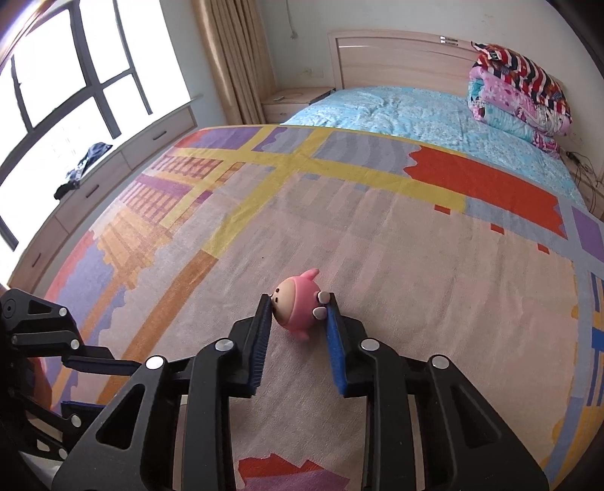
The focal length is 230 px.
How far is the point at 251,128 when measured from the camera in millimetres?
320

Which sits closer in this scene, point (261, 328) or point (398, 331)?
point (261, 328)

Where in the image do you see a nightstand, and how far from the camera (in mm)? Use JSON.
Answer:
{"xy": [298, 99], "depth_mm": 1479}

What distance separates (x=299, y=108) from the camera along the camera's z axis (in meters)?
1.459

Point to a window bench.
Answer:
(94, 181)

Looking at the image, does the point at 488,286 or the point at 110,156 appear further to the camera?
the point at 110,156

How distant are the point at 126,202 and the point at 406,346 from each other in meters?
0.396

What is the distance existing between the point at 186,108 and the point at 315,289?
1662 mm

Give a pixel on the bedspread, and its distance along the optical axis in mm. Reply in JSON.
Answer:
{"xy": [415, 282], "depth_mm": 126}

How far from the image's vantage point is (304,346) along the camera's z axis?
0.118 m

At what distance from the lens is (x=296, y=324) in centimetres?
10.7

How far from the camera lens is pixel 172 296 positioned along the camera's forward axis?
0.156 m

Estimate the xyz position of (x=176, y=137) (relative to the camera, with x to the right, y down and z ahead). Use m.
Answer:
(-0.831, -0.728, 1.264)

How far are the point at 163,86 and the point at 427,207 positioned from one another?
2043 mm

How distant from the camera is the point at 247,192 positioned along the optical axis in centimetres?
21.4

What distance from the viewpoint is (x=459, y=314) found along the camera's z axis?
0.349 ft

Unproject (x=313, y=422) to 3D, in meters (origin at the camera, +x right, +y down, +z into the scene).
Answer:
(0.006, 0.087, 0.091)

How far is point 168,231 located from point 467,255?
0.259m

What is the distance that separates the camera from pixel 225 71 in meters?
1.200

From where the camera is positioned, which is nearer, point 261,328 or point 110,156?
point 261,328
